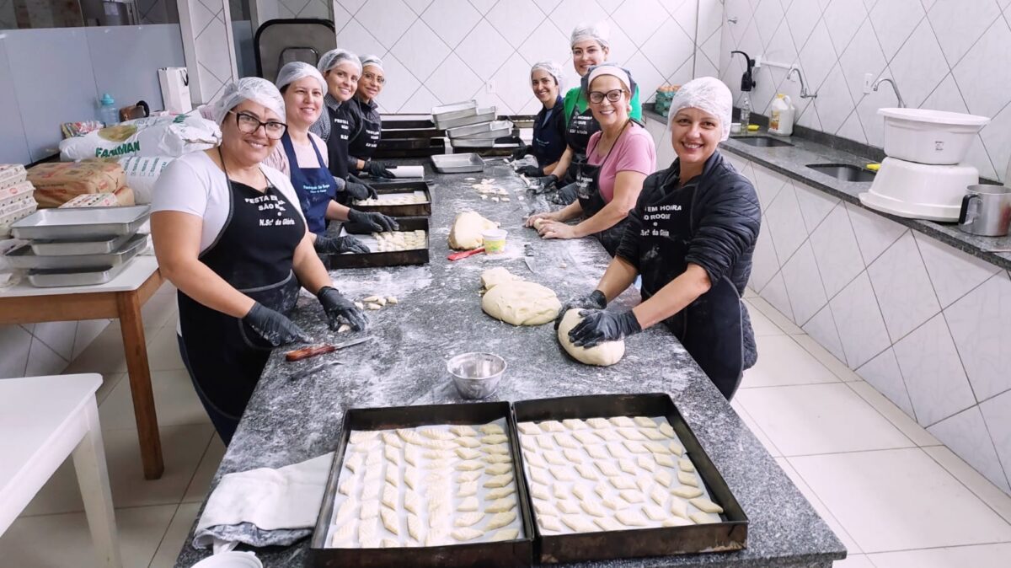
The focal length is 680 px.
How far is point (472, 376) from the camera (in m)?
1.686
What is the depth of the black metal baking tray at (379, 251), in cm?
250.2
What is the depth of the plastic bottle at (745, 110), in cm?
536.3
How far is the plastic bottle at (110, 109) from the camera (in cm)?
418.8
